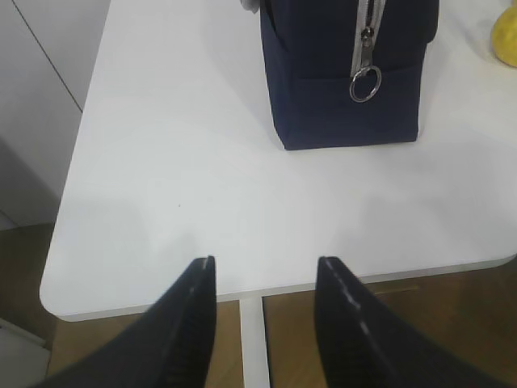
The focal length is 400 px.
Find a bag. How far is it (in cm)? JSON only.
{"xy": [343, 60], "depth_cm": 34.8}
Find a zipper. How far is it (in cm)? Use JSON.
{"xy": [365, 16], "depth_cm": 32.1}
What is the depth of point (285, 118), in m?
0.406
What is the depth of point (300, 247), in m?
0.373
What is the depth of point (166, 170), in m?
0.439
